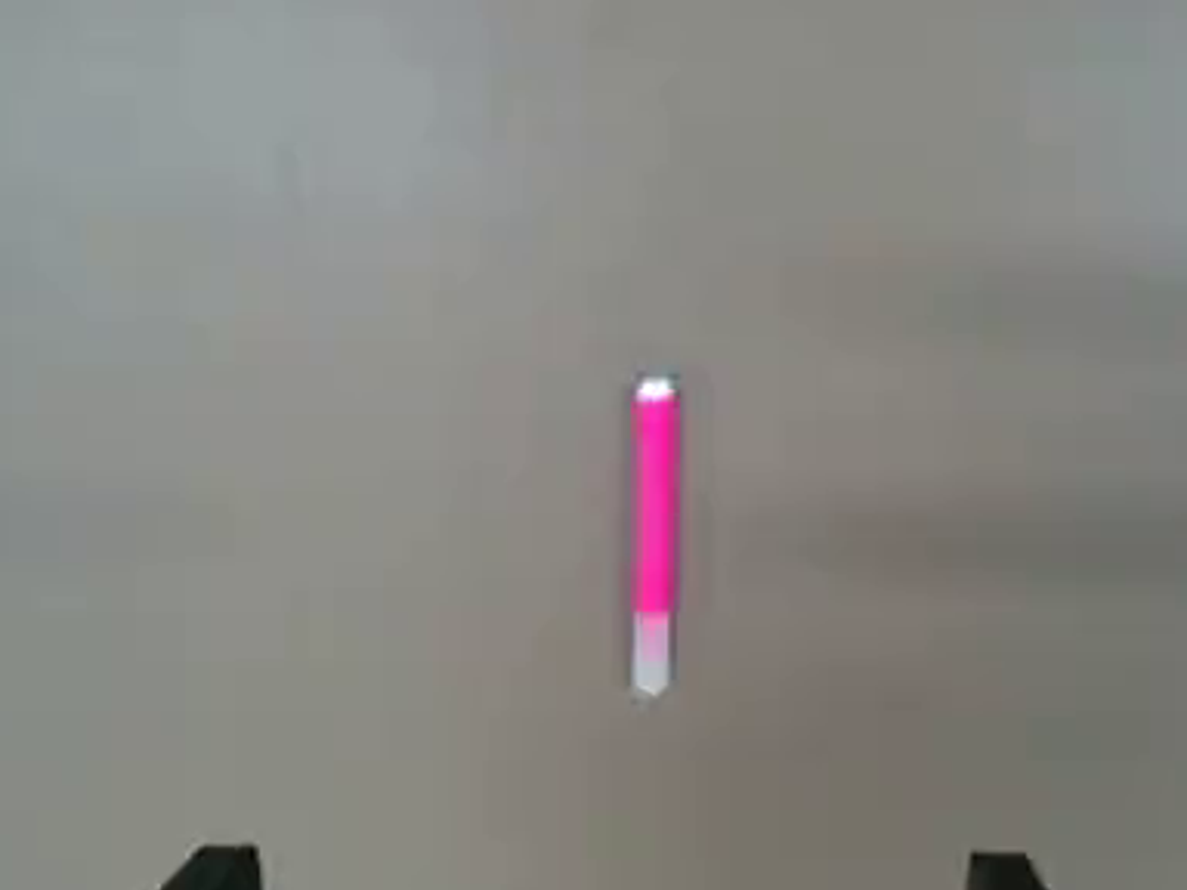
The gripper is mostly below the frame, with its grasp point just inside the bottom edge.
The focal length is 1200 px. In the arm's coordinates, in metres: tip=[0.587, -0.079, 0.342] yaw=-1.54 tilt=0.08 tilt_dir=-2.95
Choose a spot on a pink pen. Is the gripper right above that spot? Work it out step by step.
Pink pen: at (653, 536)
Going straight down, the gripper lands at: (667, 435)
Offset right in the image ≈ -0.006 m
Offset up in the image ≈ -0.042 m
Image right, in the arm's axes = (cos(yaw), sin(yaw)) = (cos(-1.54), sin(-1.54)) = (0.031, -1.000)
Image up, in the arm's axes = (-sin(yaw), cos(yaw)) = (1.000, 0.031)
Move = offset right * image right + offset up * image up = -0.006 * (0.031, -1.000) + (-0.042) * (1.000, 0.031) = (-0.042, 0.005) m
Goal = tip + move = (0.587, -0.079) + (-0.042, 0.005) = (0.545, -0.074) m
Distance to move = sqrt((-0.042)^2 + 0.005^2) = 0.042 m
Lined up (within 0.02 m)? 0.042 >= 0.02, so no
